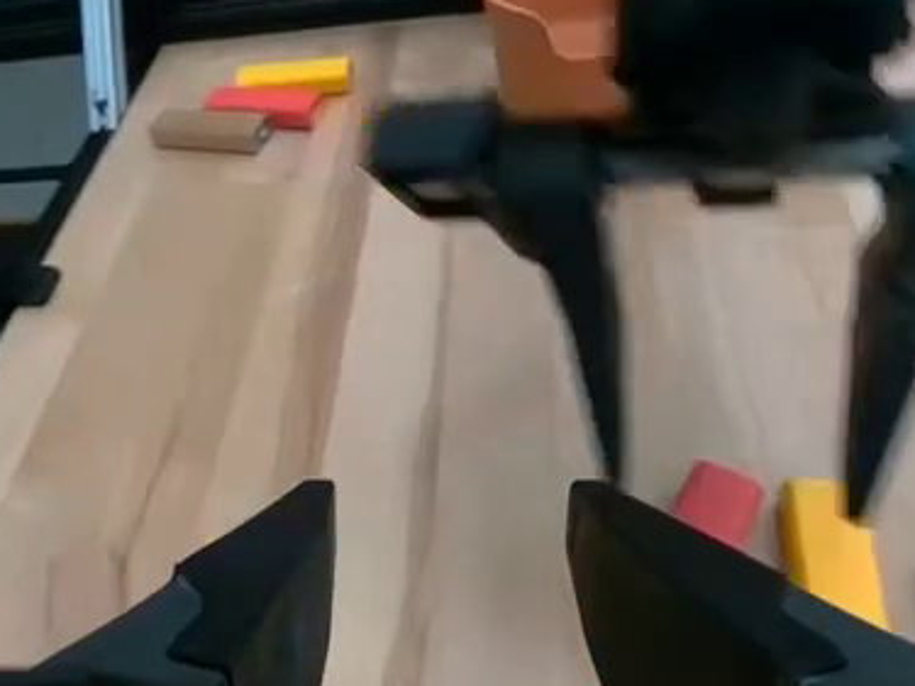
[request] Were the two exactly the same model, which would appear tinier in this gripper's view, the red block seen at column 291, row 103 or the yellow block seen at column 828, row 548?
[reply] the red block
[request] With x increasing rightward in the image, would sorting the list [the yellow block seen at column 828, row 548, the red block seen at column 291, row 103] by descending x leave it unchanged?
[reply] yes
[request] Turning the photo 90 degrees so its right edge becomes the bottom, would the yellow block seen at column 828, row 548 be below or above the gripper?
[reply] below
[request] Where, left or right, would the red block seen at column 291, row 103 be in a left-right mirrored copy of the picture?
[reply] right
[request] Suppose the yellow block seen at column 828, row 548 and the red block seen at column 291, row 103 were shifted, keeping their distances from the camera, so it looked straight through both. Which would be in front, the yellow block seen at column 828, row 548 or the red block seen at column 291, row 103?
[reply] the yellow block
